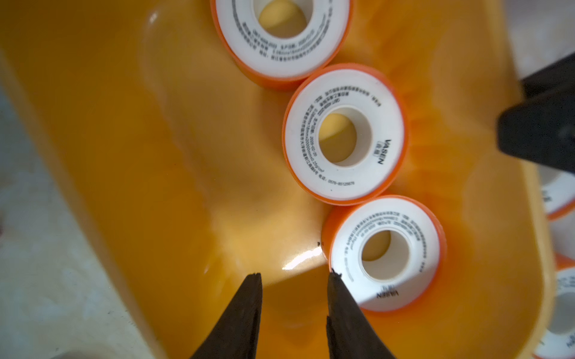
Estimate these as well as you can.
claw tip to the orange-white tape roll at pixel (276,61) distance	104 mm
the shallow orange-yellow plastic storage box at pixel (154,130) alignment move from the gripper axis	left by 76 mm / up by 57 mm
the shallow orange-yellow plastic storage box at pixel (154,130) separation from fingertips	107 mm
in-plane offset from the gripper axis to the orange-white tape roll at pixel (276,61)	left by 6 mm / up by 89 mm
